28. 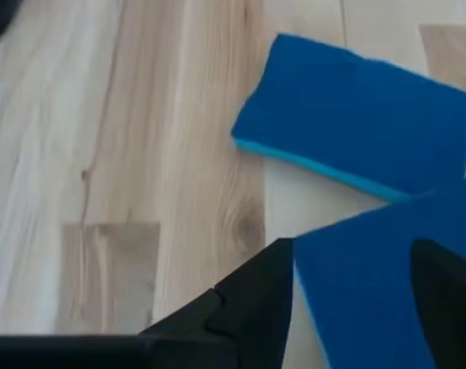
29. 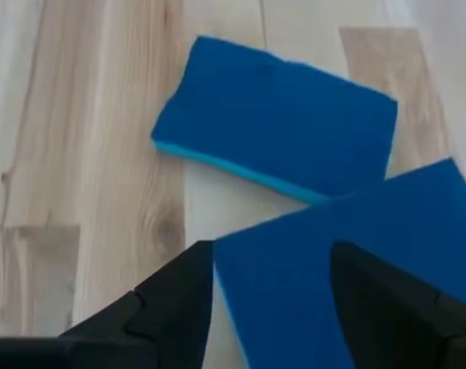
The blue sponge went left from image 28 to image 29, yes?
yes
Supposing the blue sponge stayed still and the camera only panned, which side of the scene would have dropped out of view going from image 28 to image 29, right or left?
left
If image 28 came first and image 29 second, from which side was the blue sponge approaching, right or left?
right
